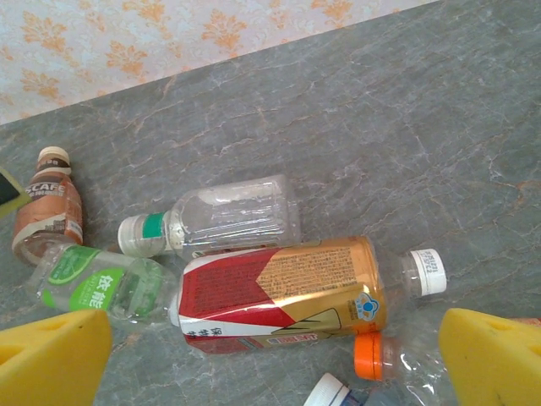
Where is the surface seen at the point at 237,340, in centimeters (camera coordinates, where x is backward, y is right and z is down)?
(-22.5, -2.5, 9.6)

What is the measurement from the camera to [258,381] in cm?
25.5

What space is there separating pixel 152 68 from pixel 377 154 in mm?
334

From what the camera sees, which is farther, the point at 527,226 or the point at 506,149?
the point at 506,149

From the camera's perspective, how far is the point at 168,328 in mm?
293

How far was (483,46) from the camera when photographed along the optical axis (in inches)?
13.56

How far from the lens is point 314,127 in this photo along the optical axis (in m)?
0.354

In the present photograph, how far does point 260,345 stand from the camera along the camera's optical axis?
238 millimetres

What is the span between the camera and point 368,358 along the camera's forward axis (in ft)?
0.702

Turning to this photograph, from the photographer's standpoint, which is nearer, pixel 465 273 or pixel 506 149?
pixel 465 273

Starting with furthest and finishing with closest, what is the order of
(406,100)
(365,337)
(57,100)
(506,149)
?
(57,100) > (406,100) > (506,149) > (365,337)

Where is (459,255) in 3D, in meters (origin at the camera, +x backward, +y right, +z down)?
(-0.259, 0.146, 0.044)

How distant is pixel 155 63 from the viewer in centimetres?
45.2

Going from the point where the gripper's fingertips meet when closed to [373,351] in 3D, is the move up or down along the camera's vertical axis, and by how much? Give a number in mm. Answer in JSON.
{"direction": "down", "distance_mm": 64}

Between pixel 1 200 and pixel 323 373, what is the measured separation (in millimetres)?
273

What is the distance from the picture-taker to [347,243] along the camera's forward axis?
0.227 meters

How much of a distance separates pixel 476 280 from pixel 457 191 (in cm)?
7.6

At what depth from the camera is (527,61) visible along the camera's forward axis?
32.3cm

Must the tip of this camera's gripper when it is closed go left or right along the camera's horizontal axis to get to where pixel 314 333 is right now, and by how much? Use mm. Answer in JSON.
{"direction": "right", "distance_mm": 26}

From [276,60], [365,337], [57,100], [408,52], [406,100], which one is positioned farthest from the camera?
[57,100]

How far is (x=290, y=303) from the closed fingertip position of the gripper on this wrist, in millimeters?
123

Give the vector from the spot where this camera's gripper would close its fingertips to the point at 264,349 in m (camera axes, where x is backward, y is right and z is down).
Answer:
(-0.171, -0.008, 0.085)

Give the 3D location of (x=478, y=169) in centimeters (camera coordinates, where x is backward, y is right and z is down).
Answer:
(-28.6, 17.9, -2.7)

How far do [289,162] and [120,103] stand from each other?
0.923ft

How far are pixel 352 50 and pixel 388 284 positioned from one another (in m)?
0.295

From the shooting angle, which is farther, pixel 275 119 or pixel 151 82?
pixel 151 82

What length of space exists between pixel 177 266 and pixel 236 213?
0.330 ft
